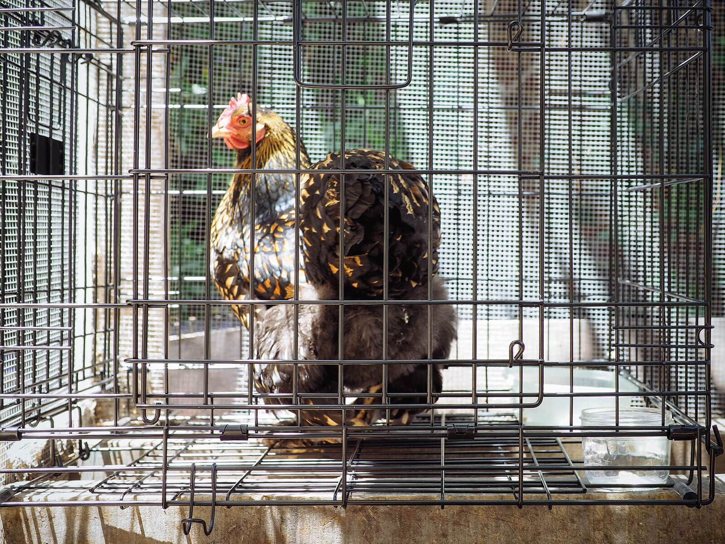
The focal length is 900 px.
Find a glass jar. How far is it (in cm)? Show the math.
Location: (625, 448)
Opposite edges: (582, 437), (669, 460)
Size in the image = sqrt((669 - 582)**2 + (460 - 437)**2) = 90 px
Real size ~ 9.0 cm
Depth = focal length * real size / size in the image = 900 * 9.0 / 90 = 90.0 cm
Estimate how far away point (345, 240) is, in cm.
95.5
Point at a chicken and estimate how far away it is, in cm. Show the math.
Location: (328, 266)
Opposite edges: (246, 95), (403, 423)
Size in the image = sqrt((403 - 246)**2 + (423 - 95)**2) = 364 px
Real size ~ 40.9 cm
Depth = focal length * real size / size in the image = 900 * 40.9 / 364 = 101.1 cm
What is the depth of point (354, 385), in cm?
102.7
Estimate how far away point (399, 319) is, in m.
1.016
